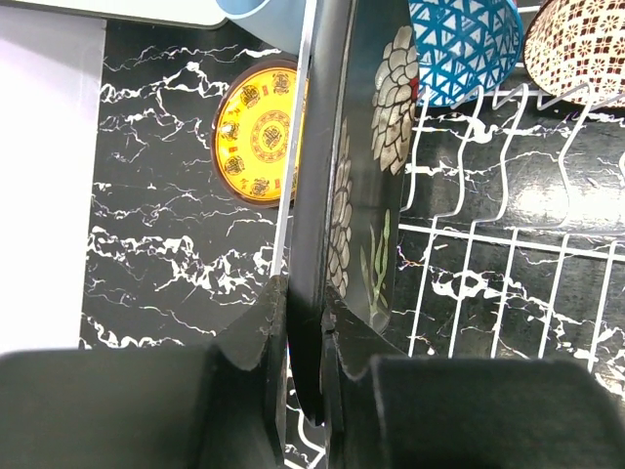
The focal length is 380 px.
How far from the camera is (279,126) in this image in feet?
1.308

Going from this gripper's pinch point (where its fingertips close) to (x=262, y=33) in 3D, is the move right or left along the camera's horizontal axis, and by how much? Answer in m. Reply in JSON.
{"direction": "left", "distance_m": 0.044}

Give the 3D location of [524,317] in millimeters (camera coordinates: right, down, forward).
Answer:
(165, 62, 295)

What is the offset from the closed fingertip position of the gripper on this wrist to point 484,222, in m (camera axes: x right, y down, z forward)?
(0.141, -0.032, 0.160)

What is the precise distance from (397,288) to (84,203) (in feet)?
1.552

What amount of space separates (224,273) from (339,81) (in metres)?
0.352

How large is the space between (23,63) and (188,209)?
0.905 feet

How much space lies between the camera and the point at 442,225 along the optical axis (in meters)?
0.325

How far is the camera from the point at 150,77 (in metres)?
0.500

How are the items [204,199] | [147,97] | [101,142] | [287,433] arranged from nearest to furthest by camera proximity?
[287,433] < [204,199] < [147,97] < [101,142]

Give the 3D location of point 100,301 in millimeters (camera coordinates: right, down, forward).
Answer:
(-309, 91, 546)

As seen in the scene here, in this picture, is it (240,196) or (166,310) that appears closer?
(240,196)

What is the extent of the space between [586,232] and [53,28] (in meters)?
0.640

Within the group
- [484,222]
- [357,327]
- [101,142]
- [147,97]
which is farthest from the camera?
[101,142]

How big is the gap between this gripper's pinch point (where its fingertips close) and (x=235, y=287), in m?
0.294

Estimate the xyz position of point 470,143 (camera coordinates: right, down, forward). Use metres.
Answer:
(0.130, -0.079, 0.315)

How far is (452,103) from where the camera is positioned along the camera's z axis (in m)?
0.292

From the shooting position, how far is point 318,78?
11.4 cm

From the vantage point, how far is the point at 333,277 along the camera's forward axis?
0.473 feet

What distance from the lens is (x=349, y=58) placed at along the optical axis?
0.117 m

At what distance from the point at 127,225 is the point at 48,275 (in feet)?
0.431

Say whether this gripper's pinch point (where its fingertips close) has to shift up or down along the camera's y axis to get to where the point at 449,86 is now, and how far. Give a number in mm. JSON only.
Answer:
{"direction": "up", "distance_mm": 130}

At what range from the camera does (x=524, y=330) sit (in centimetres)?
29.5

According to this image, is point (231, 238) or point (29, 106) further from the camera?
point (29, 106)

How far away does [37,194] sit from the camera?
49.8 cm

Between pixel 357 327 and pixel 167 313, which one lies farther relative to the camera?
pixel 167 313

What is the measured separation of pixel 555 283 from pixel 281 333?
26.7 centimetres
